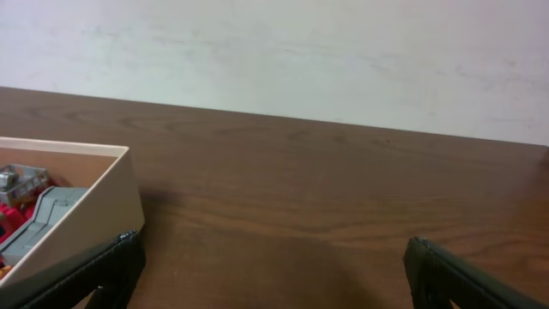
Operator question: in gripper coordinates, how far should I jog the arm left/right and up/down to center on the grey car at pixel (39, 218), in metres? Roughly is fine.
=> Left by 0.19 metres, down by 0.07 metres.
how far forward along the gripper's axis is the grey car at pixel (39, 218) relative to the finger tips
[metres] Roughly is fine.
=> 0.11 metres.
